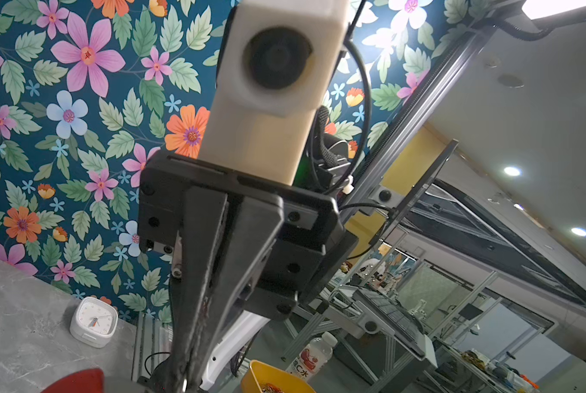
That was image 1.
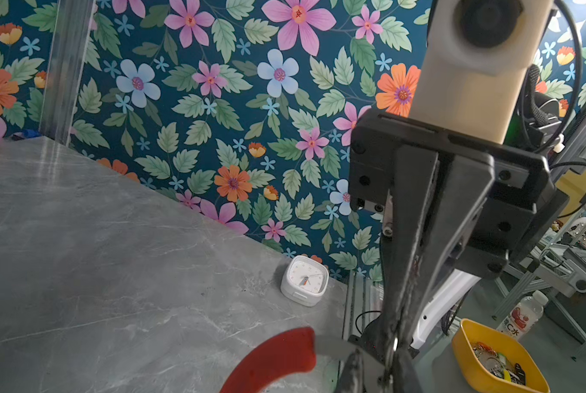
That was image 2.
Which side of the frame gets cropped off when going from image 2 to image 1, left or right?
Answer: left
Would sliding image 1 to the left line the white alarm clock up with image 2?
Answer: no
